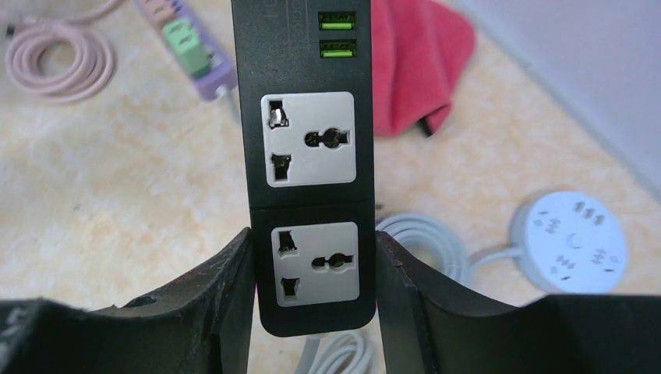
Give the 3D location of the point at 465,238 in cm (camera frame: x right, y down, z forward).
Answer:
(14.9, 5.5, 37.1)

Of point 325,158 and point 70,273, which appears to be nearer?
point 325,158

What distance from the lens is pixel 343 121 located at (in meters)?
0.123

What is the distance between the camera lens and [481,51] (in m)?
0.448

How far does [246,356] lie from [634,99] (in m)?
0.507

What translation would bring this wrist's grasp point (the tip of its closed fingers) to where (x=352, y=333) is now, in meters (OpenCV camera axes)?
(0.026, 0.124, 0.189)

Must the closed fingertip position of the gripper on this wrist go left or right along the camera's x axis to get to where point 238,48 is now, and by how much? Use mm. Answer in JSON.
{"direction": "left", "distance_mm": 28}

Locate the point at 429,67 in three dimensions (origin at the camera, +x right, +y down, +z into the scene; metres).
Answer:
(0.113, -0.141, 0.388)

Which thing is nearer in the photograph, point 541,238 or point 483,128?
point 541,238

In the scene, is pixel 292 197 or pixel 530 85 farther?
pixel 530 85

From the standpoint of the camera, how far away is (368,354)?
1.088 feet

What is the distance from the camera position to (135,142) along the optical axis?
38.4 cm

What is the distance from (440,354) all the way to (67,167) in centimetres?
44.5

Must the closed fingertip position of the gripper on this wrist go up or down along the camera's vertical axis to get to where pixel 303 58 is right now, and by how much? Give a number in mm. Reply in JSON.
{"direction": "up", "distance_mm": 66}

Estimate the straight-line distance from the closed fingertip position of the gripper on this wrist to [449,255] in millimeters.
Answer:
218

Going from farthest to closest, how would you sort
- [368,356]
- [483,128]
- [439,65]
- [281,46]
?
[483,128], [439,65], [368,356], [281,46]

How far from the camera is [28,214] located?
0.354 meters

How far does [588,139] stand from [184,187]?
491mm

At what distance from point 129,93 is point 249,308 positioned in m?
0.394

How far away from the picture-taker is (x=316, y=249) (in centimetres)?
12.8

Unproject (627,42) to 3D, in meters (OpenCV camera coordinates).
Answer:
(0.353, -0.175, 0.397)

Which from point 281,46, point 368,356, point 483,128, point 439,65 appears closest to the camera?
point 281,46

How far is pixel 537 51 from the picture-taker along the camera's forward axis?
44.0cm

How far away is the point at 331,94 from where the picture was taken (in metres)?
0.121

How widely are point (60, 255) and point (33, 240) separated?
3.4cm

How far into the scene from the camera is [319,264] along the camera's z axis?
0.431 ft

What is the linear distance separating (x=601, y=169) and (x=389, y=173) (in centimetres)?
26.3
